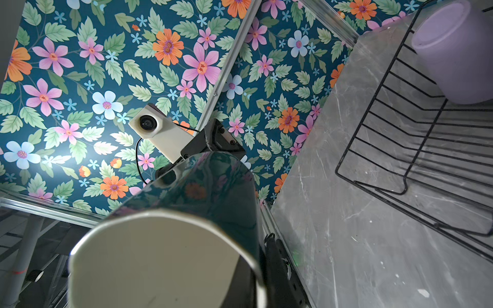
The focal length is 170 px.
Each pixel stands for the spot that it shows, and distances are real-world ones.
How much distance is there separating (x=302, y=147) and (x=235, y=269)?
0.649 meters

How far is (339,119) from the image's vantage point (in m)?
0.568

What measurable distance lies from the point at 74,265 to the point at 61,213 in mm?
829

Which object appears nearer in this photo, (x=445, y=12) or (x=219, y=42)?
(x=445, y=12)

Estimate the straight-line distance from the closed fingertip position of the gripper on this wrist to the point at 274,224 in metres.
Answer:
0.604

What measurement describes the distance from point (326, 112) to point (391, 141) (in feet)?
0.923

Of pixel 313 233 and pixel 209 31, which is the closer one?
pixel 313 233

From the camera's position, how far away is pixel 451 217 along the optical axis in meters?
0.262

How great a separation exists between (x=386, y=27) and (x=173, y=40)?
27.59 inches

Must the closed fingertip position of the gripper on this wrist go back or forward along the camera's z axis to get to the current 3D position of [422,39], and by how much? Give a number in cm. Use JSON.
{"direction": "forward", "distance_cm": 15.1}

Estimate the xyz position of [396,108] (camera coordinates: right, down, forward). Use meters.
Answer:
(0.325, -0.089, 0.408)

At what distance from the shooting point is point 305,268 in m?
0.460

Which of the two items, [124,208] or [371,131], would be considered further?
[371,131]

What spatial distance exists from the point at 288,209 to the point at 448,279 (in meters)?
0.410

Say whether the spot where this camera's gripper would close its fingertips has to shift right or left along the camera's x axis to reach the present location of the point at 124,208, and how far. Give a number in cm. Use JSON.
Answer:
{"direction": "left", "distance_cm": 5.3}

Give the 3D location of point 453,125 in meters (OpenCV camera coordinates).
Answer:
(0.339, -0.037, 0.300)

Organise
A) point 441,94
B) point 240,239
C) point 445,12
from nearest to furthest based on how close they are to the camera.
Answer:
point 240,239 < point 445,12 < point 441,94

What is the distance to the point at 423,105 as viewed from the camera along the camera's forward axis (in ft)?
1.172

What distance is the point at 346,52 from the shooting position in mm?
724

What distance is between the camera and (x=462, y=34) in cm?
21.3

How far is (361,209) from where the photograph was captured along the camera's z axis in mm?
390

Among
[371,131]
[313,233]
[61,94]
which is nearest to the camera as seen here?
[371,131]

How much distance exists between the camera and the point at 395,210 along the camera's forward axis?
0.330 m

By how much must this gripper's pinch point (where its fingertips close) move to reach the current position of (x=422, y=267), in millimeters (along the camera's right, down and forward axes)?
(257, 124, 175)

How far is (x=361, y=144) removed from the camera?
459 mm

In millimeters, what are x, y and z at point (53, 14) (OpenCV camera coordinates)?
(-595, -364, 503)

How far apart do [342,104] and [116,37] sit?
29.86 inches
